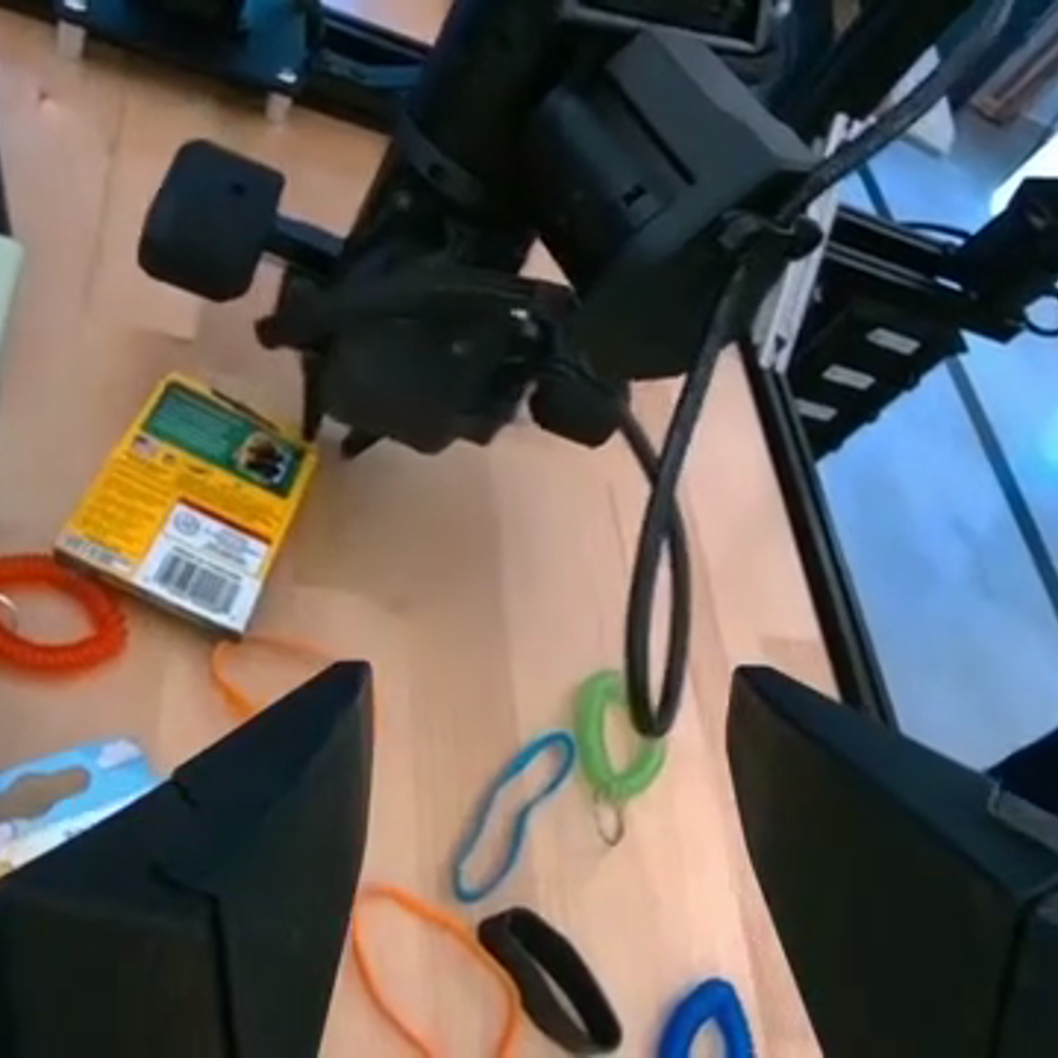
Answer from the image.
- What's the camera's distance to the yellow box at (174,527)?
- 346 mm
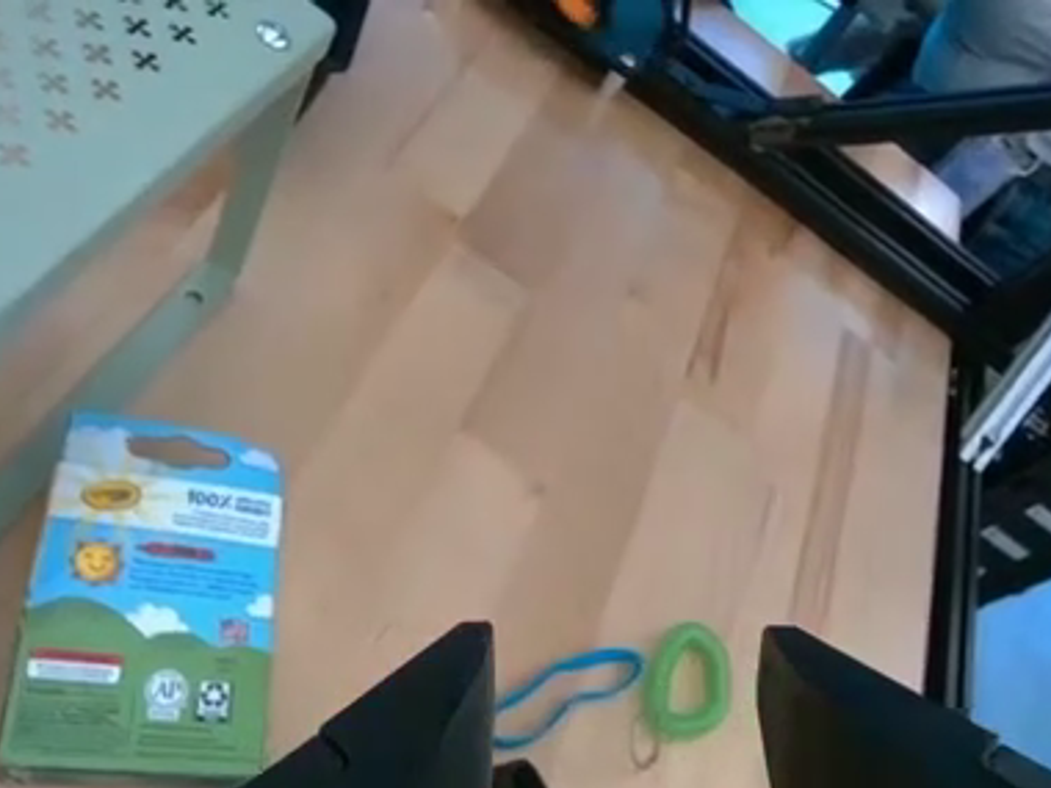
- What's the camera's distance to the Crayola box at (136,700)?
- 263 mm
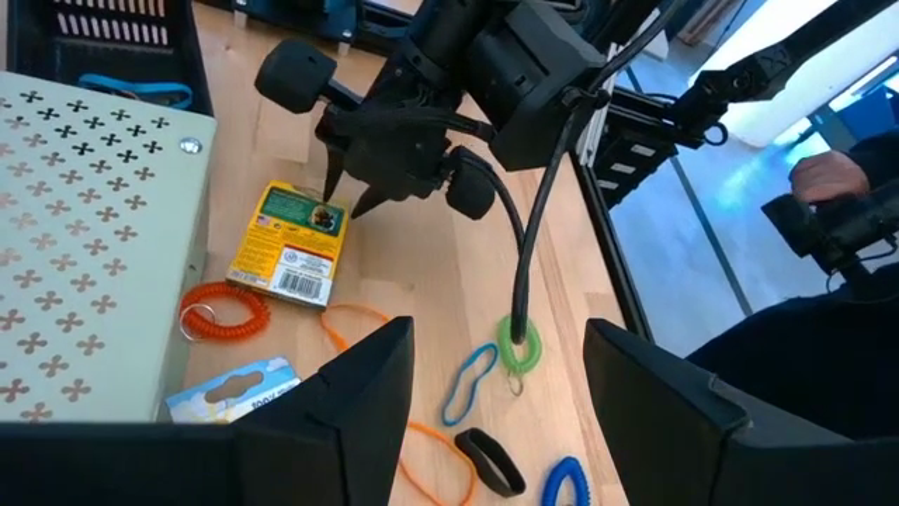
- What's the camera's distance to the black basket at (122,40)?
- 388 mm
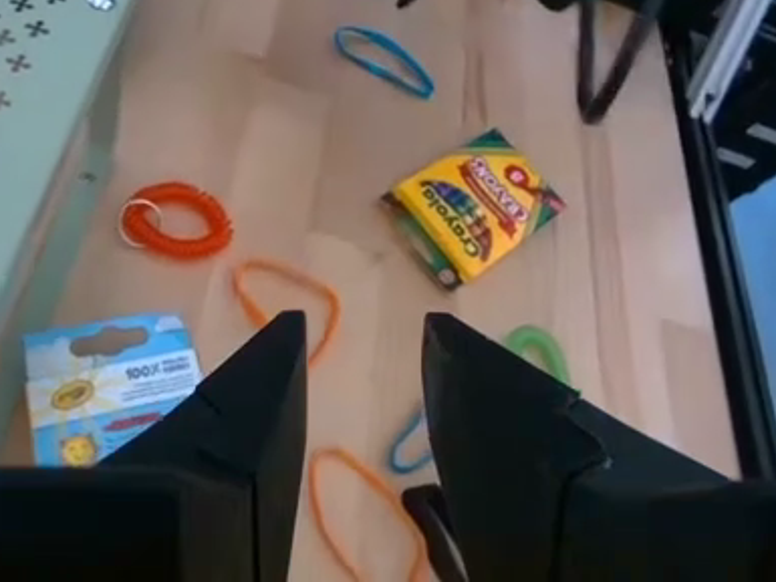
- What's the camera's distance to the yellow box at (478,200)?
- 397 mm
